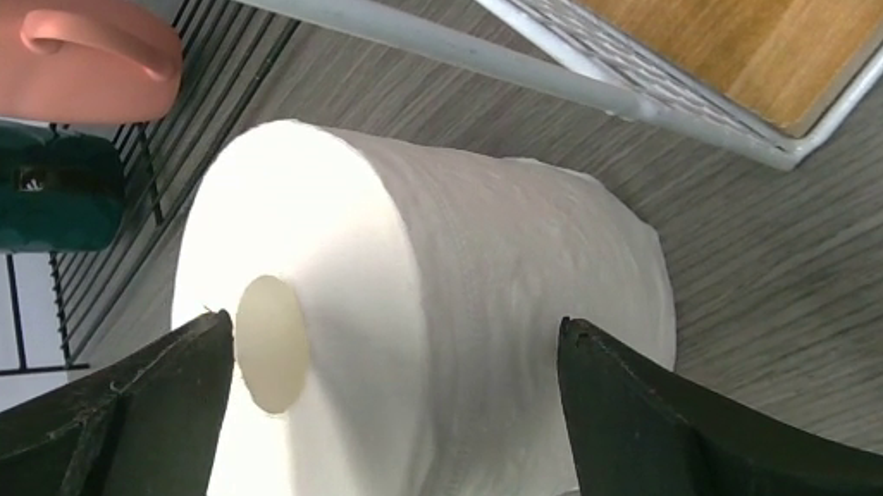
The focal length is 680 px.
Question: If the white roll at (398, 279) slides left in the image, does the sideways gap between it and the cup get smaller?
Answer: yes

Question: If the white roll stays put and the cup is nudged sideways toward it, is the cup nudged right or left?
Answer: right

Question: Moving straight from the camera at a steady speed, which of the cup or the white roll would be reached later?
Answer: the cup

Question: Moving the cup and the white roll only sideways so that one eclipses the other as seen from the camera, which gets eclipsed, the white roll or the cup?
Answer: the cup

